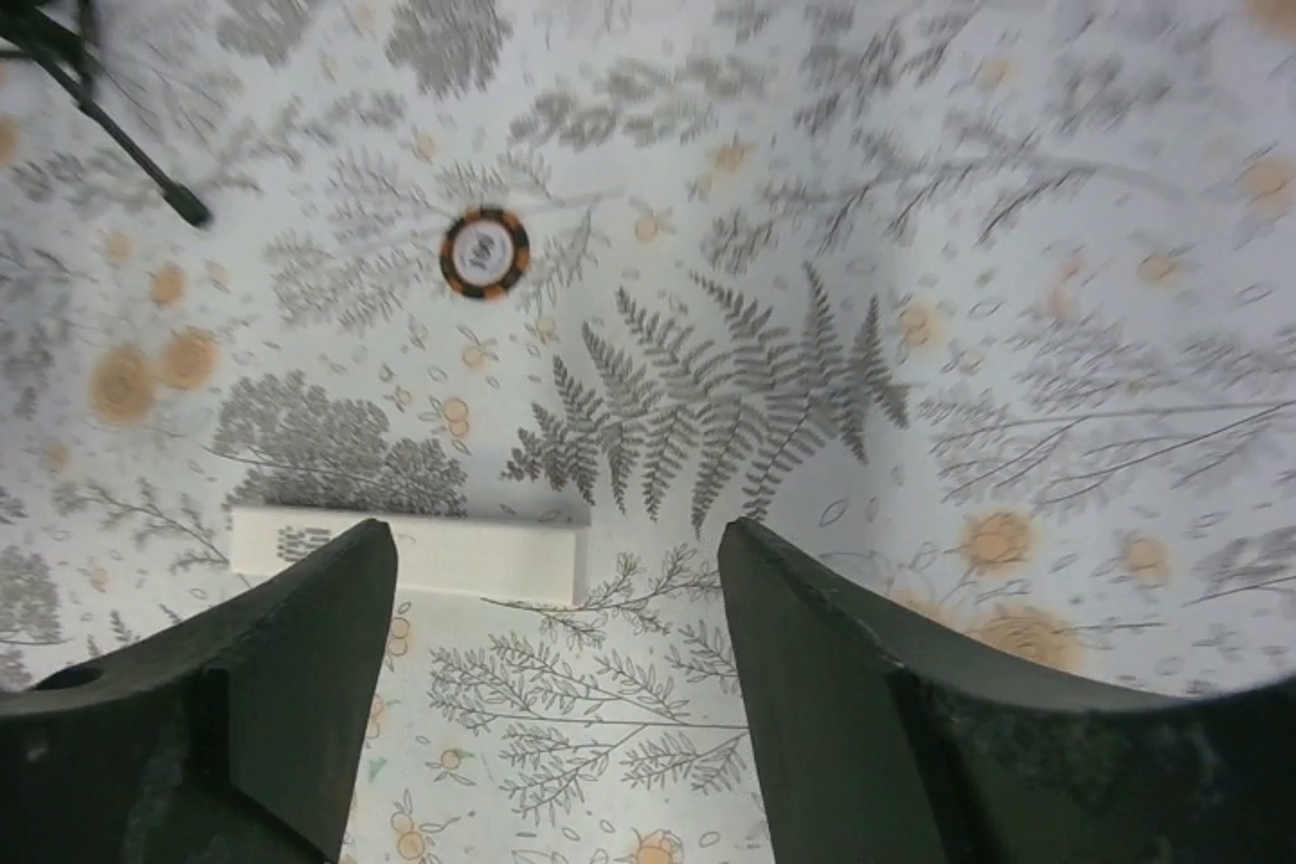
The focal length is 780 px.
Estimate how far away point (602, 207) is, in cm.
31.8
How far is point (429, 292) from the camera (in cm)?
33.7
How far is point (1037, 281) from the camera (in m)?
0.27
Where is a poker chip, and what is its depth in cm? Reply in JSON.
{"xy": [486, 247], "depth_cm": 32.8}
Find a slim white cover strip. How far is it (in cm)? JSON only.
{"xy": [465, 557], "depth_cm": 30.5}
